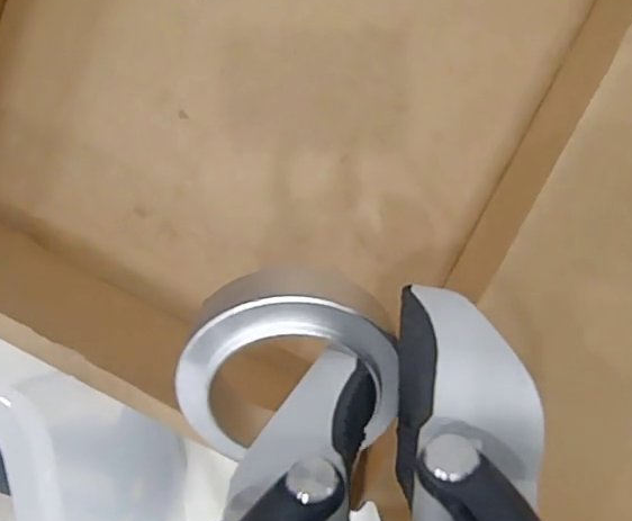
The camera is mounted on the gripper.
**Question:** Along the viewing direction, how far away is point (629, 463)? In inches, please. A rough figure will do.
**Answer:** 6 in

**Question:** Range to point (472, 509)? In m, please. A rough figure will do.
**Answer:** 0.07 m

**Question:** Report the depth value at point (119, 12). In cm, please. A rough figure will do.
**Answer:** 22 cm

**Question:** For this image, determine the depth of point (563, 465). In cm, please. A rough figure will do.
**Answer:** 15 cm

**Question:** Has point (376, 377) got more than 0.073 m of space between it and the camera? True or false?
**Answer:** true

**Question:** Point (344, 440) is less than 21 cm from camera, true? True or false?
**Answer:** true

